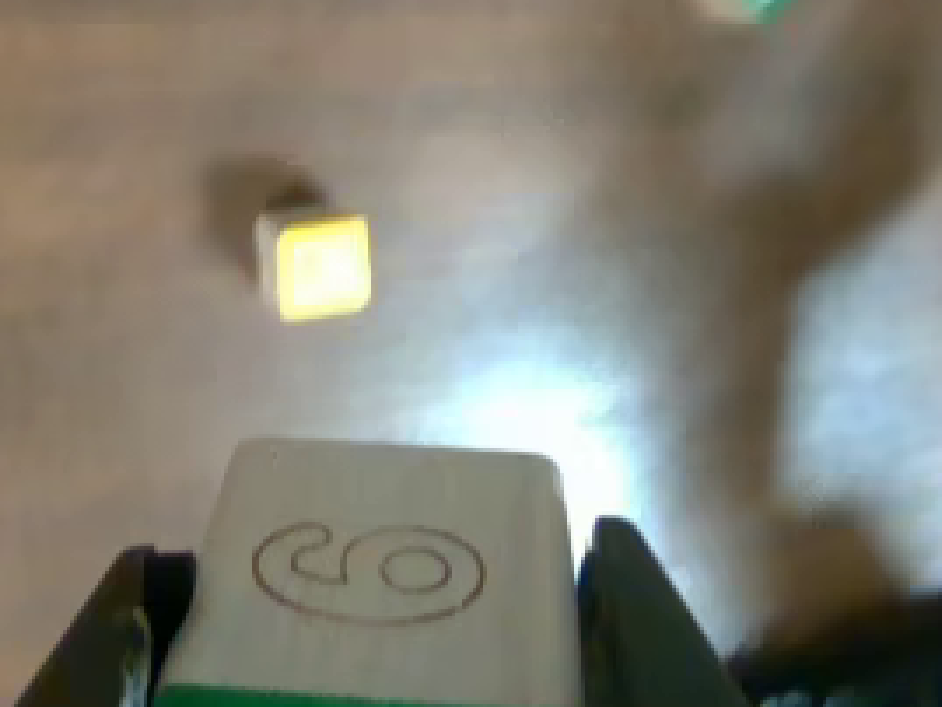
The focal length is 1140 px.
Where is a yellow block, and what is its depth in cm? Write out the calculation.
Location: (323, 246)
Opposite edges: (322, 218), (322, 316)
Apparent size = 316 - 218 = 98 px
True size ≈ 3.3 cm
Distance = focal length * true size / apparent size = 1140 * 3.3 / 98 = 38.4 cm
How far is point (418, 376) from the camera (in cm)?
43.1
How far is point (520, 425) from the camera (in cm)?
45.1
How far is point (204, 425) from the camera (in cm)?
40.6
